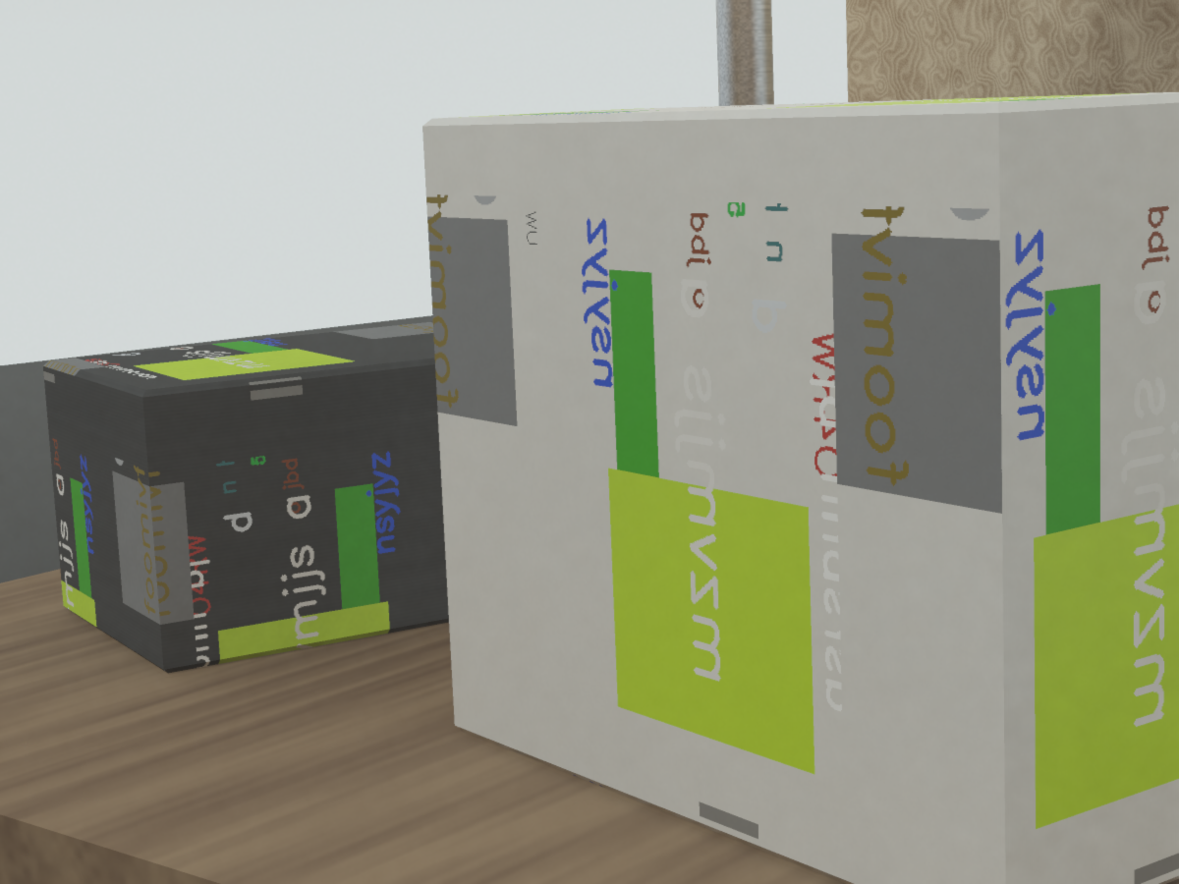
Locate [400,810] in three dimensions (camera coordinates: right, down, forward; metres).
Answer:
(-0.020, 0.038, 0.217)

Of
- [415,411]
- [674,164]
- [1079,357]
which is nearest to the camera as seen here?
[1079,357]

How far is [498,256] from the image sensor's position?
22.3 cm

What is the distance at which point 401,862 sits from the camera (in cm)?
20.2

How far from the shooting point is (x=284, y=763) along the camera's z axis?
234 mm

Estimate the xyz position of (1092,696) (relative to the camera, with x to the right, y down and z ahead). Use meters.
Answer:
(0.043, 0.022, 0.179)

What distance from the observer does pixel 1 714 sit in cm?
25.8

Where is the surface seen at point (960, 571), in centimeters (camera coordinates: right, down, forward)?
(3.1, 1.1, 17.4)

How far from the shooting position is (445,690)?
26.0 cm

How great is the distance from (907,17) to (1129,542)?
0.758 metres

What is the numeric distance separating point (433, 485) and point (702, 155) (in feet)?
0.348

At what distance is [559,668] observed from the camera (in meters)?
0.224

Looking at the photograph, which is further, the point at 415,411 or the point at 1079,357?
the point at 415,411

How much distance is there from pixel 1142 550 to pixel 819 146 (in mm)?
45

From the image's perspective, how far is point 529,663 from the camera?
0.229 m

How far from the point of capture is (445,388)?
0.771 ft

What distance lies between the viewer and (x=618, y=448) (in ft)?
0.690

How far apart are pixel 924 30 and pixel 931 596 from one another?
756 mm

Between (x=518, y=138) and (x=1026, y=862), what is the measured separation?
9.0 centimetres

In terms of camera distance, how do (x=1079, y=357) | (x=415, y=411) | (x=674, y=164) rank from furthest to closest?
(x=415, y=411) → (x=674, y=164) → (x=1079, y=357)

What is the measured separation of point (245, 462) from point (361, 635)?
30 mm

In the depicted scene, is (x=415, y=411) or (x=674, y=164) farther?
(x=415, y=411)

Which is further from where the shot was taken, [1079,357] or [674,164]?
[674,164]
